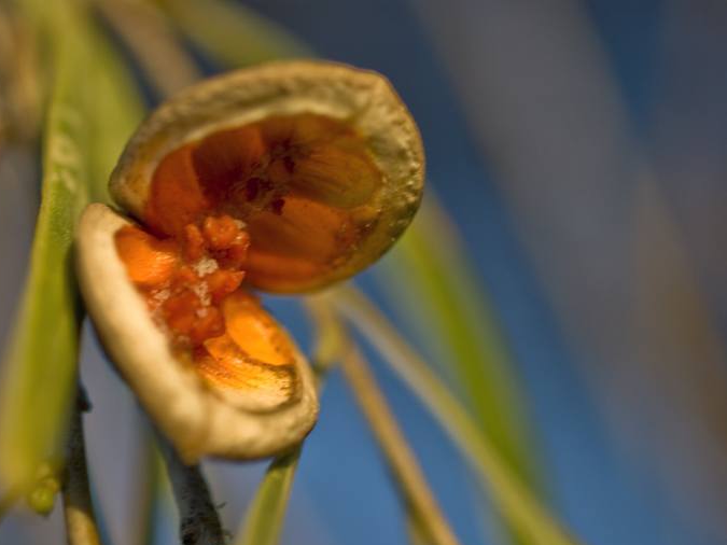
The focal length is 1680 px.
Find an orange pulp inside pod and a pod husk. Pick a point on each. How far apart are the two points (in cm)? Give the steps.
Orange pulp inside pod: pixel (250, 239), depth ≈ 8.3 cm
Pod husk: pixel (176, 374), depth ≈ 7.1 cm
Gap in the image plane ≈ 0.7 cm
Depth gap = 8.3 − 7.1 = 1.2 cm
Straight-line distance = √(gap in the image plane² + depth gap²) = √(0.7² + 1.2²) = 1.4 cm
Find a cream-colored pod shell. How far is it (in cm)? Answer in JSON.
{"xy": [290, 99], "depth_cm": 7.4}
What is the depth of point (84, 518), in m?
0.08
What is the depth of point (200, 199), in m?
0.08
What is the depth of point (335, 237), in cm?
8.3
